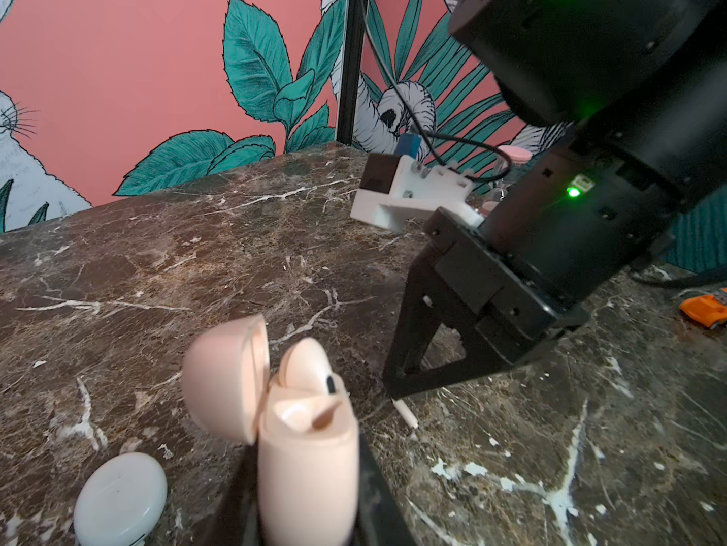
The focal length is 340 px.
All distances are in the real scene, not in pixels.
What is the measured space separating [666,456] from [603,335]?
11.7cm

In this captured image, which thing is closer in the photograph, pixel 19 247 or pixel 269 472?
pixel 269 472

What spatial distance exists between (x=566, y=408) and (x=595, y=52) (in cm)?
27.4

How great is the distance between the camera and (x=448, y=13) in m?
0.64

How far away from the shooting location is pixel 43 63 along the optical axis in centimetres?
36.3

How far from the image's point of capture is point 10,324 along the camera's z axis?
0.28 metres

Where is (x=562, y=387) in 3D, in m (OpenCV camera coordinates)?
(0.166, 0.090, 0.336)

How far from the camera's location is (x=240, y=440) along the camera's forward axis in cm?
7.0

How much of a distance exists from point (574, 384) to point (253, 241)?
1.196 feet

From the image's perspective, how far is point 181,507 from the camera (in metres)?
0.20

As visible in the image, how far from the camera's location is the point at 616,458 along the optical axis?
11.56 inches

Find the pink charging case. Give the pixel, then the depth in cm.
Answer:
(307, 466), 6.4 cm

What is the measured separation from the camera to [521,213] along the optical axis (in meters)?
0.17

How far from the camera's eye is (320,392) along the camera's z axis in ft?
0.26

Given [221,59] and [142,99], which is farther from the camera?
[221,59]

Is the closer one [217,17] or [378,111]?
[217,17]

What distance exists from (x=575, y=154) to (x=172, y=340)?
1.042 feet

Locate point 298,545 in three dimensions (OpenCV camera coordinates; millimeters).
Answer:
(-13, 47, 65)
